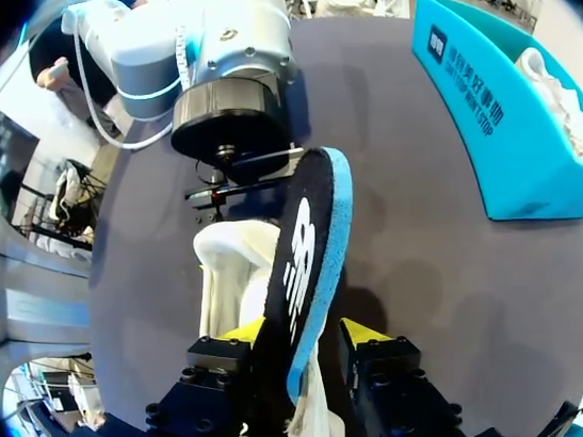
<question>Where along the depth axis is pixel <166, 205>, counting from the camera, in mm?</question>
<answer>roughly 286 millimeters</answer>
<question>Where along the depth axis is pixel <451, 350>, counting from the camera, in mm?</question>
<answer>roughly 149 millimeters</answer>
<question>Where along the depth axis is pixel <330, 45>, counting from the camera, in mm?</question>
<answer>roughly 344 millimeters</answer>
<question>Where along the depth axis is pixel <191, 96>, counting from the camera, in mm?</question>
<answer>roughly 103 millimeters</answer>
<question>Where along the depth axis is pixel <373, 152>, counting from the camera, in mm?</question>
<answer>roughly 239 millimeters</answer>
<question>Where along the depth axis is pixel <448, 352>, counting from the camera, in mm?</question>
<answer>roughly 149 millimeters</answer>
